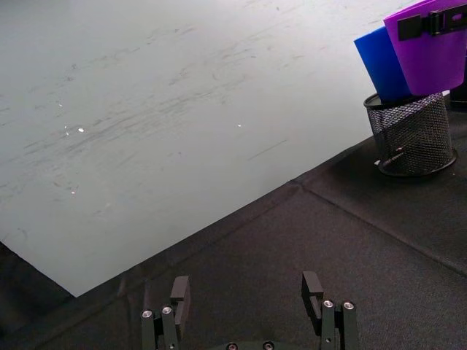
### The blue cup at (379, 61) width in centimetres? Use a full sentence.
The breadth of the blue cup at (379, 61) is about 3.6 centimetres.

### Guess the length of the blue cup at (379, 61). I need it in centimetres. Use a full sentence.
The actual length of the blue cup at (379, 61) is close to 8.2 centimetres.

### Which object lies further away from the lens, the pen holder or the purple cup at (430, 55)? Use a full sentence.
Comparing the pen holder with the purple cup at (430, 55), the object at greater depth is the pen holder.

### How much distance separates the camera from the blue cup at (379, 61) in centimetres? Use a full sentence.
In this image, the depth of the blue cup at (379, 61) is roughly 32.0 centimetres.

